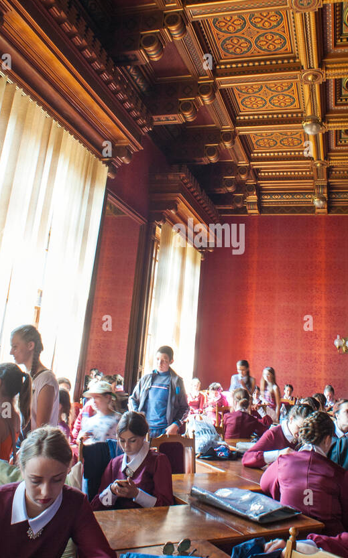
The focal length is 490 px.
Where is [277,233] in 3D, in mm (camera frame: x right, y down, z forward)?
(2277, -1009, 10608)

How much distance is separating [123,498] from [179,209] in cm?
572

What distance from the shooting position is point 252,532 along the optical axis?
2.27 m

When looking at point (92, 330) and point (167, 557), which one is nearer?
point (167, 557)

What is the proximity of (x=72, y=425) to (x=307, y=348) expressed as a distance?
6.08 m

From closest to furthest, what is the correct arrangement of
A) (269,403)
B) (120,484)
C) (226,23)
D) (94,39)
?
(120,484) < (94,39) < (226,23) < (269,403)

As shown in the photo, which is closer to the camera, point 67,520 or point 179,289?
point 67,520

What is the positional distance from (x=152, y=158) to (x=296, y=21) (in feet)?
10.2

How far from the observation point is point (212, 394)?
8.06 meters

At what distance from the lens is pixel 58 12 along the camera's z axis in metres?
4.09

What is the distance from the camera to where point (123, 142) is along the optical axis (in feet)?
18.9

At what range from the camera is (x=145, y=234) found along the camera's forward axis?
24.2ft

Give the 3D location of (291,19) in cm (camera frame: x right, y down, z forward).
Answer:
(131, -290, 531)

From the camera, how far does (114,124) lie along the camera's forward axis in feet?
17.7

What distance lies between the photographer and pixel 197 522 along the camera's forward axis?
2.37 m

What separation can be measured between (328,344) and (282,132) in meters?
4.46

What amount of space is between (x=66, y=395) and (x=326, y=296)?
7317mm

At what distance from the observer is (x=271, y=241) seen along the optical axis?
34.9ft

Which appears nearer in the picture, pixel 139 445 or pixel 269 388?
pixel 139 445

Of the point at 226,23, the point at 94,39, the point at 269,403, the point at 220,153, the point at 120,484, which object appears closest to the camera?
the point at 120,484

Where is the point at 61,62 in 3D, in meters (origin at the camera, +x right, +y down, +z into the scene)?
(-1.00, -1.94, 4.43)

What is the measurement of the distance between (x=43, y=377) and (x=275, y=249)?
8.15 metres

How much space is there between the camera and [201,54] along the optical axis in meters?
6.03
